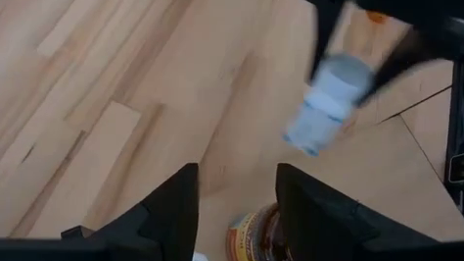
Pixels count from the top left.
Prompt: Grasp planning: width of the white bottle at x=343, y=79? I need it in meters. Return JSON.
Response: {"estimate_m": 0.038}

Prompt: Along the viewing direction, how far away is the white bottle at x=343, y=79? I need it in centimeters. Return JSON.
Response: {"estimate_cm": 23.7}

